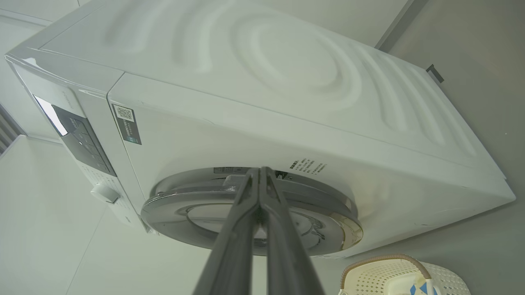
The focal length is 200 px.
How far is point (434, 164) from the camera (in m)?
0.326
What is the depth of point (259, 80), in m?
0.289
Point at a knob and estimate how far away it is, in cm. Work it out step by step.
Position in the image: (103, 193)
Endpoints: (93, 187), (116, 199)
Span in pixels = sqrt((116 - 93)^2 + (199 - 187)^2) = 26 px
Physical span ≈ 5.1 cm
Depth = focal length * physical span / span in pixels = 200 * 5.1 / 26 = 39.2 cm
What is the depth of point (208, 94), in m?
0.243
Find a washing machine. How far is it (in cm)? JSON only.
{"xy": [190, 91], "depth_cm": 23.5}
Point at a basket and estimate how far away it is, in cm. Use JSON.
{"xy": [392, 275], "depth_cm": 51.5}
